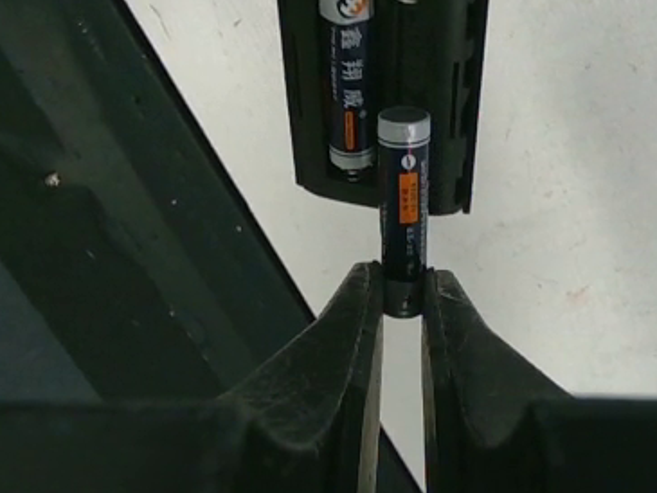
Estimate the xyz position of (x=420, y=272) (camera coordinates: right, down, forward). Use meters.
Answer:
(0.019, 0.005, 0.144)

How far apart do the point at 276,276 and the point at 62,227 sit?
0.370 feet

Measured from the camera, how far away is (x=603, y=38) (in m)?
0.29

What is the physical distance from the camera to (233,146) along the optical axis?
0.34m

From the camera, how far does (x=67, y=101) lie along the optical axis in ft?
1.15

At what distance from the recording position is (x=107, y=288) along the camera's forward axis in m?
0.39

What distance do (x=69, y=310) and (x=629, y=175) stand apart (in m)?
0.30

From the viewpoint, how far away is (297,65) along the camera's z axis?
13.4 cm

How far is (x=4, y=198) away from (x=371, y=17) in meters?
0.31

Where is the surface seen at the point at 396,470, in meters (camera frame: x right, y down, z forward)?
(0.039, 0.125, 0.404)

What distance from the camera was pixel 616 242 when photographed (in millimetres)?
323

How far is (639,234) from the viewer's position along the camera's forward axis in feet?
1.05

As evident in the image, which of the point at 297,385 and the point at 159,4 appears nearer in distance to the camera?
the point at 297,385

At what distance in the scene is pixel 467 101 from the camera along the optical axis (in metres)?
0.13

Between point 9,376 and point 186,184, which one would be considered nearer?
point 186,184

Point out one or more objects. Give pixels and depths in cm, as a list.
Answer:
- batteries (404, 209): 13.5 cm

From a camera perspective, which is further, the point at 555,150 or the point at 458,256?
the point at 458,256

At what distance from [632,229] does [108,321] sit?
10.81 inches
